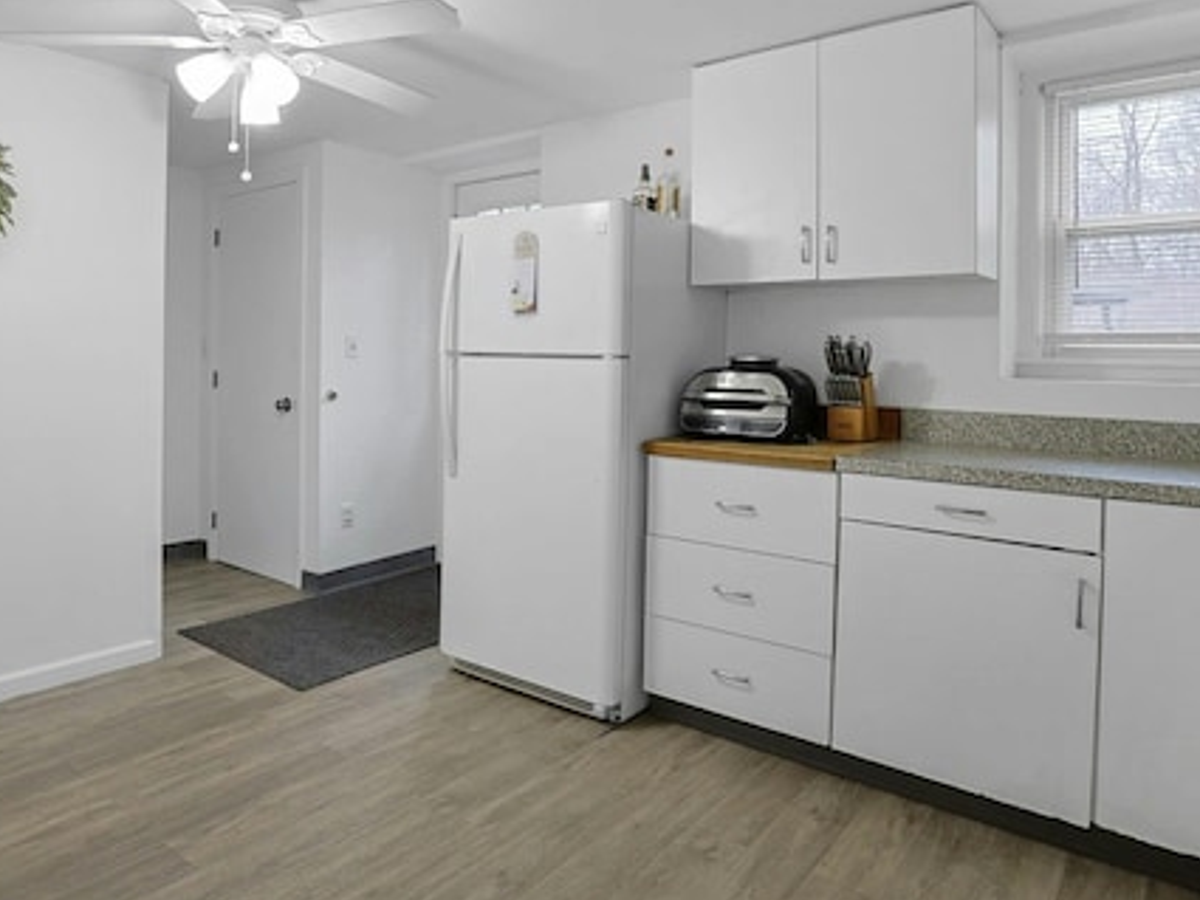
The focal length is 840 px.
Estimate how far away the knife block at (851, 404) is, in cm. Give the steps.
Opposite edges: (851, 376), (851, 442)
Actual size ≈ 21.9 cm
Apparent size = 442 - 376 = 66 px
Depth = focal length * actual size / apparent size = 840 * 21.9 / 66 = 278.7 cm
